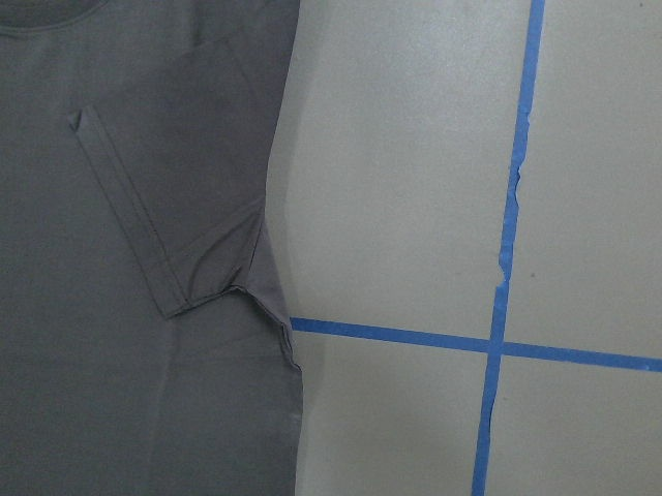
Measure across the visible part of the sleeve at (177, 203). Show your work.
True span ≈ 19.8 cm
Endpoints: (173, 316), (183, 56)
Span in pixels = √((183 - 173)² + (316 - 56)²) = 260 px
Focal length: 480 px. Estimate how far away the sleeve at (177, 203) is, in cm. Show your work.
Depth = focal length × true span / span in pixels = 480 × 19.8 / 260 = 36.6 cm
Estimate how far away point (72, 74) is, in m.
0.370
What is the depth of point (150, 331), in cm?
36.4
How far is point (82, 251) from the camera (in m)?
0.368
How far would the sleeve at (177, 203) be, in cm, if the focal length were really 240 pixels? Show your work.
Depth = focal length × true span / span in pixels = 240 × 19.8 / 260 = 18.3 cm
